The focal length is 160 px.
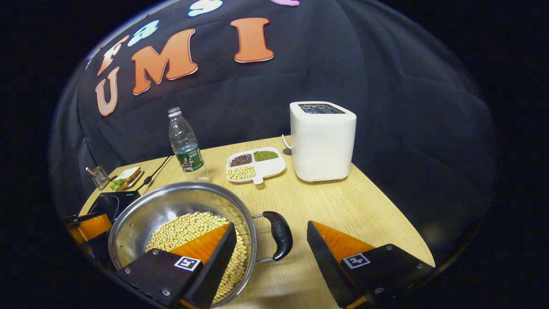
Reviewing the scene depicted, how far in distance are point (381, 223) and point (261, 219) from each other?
213mm

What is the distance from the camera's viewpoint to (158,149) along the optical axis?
61.2 cm

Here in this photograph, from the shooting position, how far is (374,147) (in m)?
0.645

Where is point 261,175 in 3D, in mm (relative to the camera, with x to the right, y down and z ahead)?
(-31, 56, 346)

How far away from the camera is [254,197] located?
30.0 cm

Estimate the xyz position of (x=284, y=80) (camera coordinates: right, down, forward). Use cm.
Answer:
(4.6, -37.6, 60.7)

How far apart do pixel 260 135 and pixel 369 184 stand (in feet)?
1.775

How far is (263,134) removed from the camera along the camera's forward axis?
0.711 m

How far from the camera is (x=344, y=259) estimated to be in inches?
2.57

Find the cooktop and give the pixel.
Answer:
(112,201)

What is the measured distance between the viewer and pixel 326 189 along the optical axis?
11.47 inches

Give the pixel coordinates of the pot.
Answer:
(169, 206)

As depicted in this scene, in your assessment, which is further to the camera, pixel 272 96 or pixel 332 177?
pixel 272 96

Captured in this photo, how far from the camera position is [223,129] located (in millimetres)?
656

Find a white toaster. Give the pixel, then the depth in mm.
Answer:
[322, 139], 272 mm

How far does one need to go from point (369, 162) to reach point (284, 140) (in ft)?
1.617

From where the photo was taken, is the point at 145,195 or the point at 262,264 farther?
the point at 145,195

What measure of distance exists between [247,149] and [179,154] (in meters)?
0.271

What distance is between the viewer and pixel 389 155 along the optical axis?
56.5 cm

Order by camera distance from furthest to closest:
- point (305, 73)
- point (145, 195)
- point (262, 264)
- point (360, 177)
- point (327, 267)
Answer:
point (305, 73) > point (360, 177) > point (145, 195) > point (262, 264) > point (327, 267)
